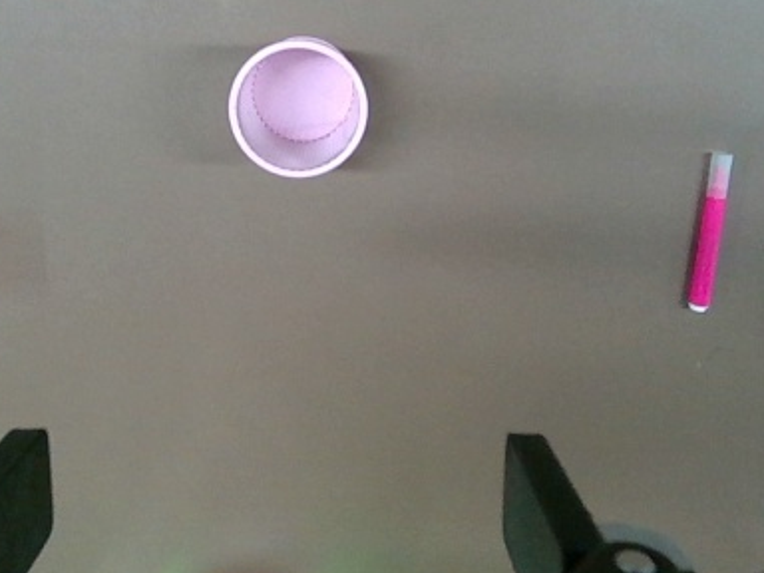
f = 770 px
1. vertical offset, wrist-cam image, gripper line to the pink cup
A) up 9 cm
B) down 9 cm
A
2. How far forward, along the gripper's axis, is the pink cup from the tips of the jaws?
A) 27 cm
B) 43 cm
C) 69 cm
B
